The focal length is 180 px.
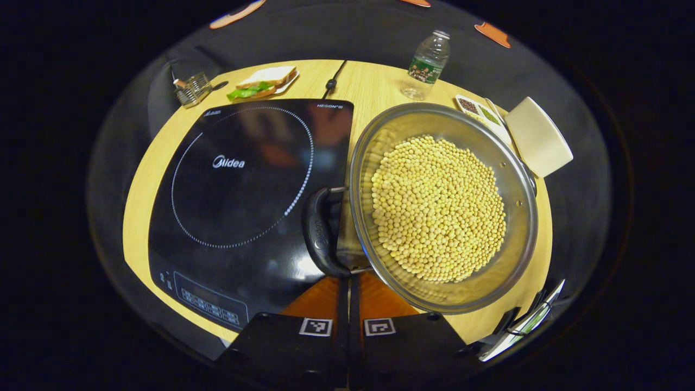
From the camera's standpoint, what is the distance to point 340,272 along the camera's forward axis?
11.3 centimetres

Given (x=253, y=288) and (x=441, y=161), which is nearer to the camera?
(x=253, y=288)

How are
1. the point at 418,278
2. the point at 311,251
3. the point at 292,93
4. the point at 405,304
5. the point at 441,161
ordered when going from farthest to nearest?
1. the point at 292,93
2. the point at 441,161
3. the point at 418,278
4. the point at 311,251
5. the point at 405,304

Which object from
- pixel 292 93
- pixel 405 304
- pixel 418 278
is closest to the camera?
pixel 405 304

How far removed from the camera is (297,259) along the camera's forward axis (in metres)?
0.13

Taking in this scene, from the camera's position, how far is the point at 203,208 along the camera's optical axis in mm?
133

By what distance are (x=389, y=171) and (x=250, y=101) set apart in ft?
0.74

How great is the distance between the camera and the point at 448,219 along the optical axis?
176 mm

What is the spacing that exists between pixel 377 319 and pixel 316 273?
73 mm

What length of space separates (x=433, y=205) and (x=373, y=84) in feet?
1.02

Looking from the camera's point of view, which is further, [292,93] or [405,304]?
[292,93]

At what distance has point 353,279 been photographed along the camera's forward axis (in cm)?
11.5

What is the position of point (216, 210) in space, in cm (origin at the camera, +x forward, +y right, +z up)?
(13.4, -12.7, -1.3)

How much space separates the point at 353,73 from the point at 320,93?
14.2 centimetres

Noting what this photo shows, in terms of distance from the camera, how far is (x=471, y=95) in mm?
344

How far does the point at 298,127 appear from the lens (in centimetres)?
17.4

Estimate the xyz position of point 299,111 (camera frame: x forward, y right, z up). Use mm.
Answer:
(183, -58, 123)

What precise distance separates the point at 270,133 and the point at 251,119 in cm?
4.8

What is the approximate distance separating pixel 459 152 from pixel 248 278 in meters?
0.30

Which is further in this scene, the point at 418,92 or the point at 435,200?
the point at 418,92

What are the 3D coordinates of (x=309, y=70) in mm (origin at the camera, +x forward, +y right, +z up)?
(310, -93, 361)

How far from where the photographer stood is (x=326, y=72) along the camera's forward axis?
0.31m

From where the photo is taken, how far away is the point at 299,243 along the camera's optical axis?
0.13m
